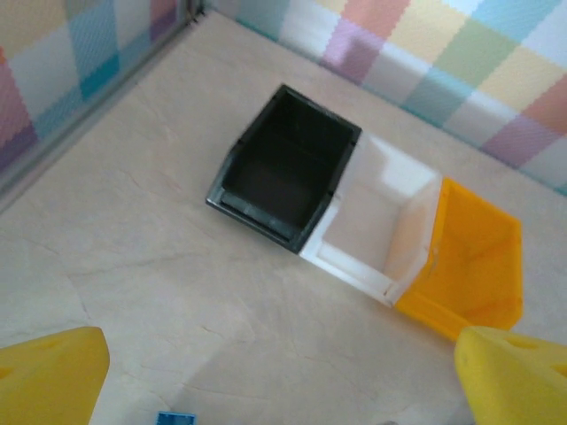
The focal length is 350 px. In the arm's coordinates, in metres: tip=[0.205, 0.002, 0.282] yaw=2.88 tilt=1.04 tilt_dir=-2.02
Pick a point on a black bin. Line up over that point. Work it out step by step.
Black bin: at (278, 177)
Spot straight below the gripper: (187, 404)
Error right in the picture ≈ 0.084 m
Error up in the picture ≈ 0.269 m
Picture right, in the arm's axes = (cos(yaw), sin(yaw)) = (cos(2.88), sin(2.88)) = (-0.966, 0.259)
Picture up, in the arm's axes = (-sin(yaw), cos(yaw)) = (-0.259, -0.966)
Move = error right · picture right + error up · picture up = 0.084 · (-0.966, 0.259) + 0.269 · (-0.259, -0.966) = (-0.151, -0.238) m
New position = tip + move = (0.205, 0.002) + (-0.151, -0.238) = (0.054, -0.236) m
Length of the move = √((-0.151)² + (-0.238)²) = 0.282 m
Lined up before moving (within 0.02 m)? 0.282 ≥ 0.02, so no
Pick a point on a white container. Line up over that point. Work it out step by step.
White container: at (370, 239)
Spot straight below the gripper: (187, 404)
Error right in the picture ≈ 0.214 m
Error up in the picture ≈ 0.196 m
Picture right, in the arm's axes = (cos(yaw), sin(yaw)) = (cos(2.88), sin(2.88)) = (-0.966, 0.259)
Picture up, in the arm's axes = (-sin(yaw), cos(yaw)) = (-0.259, -0.966)
Move = error right · picture right + error up · picture up = 0.214 · (-0.966, 0.259) + 0.196 · (-0.259, -0.966) = (-0.257, -0.134) m
New position = tip + move = (0.205, 0.002) + (-0.257, -0.134) = (-0.052, -0.132) m
Length of the move = √((-0.257)² + (-0.134)²) = 0.290 m
Lined up before moving (within 0.02 m)? 0.290 ≥ 0.02, so no
